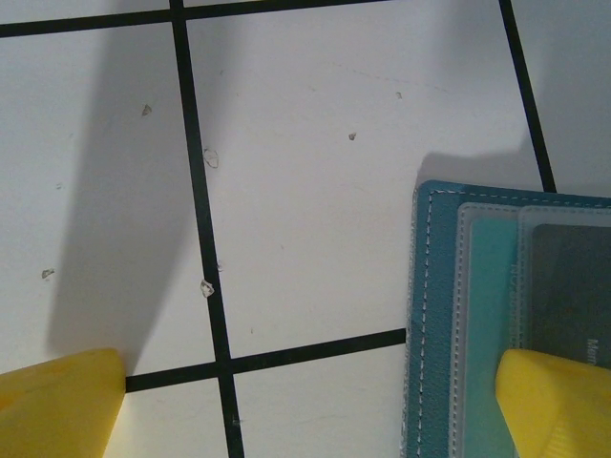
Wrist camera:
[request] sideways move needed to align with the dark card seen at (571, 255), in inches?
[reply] 2.8in to the right
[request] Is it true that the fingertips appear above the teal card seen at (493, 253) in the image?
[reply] nope
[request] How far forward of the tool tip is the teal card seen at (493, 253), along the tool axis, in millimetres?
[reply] roughly 20mm
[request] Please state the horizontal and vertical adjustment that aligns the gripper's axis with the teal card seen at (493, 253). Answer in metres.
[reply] 0.050m to the right and 0.022m up
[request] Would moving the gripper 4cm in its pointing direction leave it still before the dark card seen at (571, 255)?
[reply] nope
